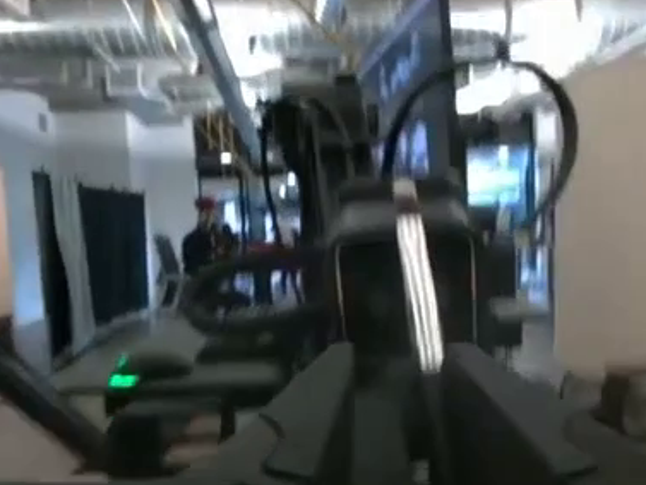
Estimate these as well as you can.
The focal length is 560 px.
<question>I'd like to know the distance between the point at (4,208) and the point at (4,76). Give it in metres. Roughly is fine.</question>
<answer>1.05 metres</answer>
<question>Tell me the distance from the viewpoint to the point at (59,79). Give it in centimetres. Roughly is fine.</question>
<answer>463 centimetres</answer>
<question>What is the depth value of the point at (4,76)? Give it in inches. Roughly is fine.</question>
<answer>182 inches</answer>
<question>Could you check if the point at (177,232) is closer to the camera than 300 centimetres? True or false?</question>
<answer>False</answer>
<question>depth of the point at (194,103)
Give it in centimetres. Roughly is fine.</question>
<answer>495 centimetres</answer>
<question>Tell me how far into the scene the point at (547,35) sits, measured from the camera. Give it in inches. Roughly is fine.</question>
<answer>167 inches</answer>
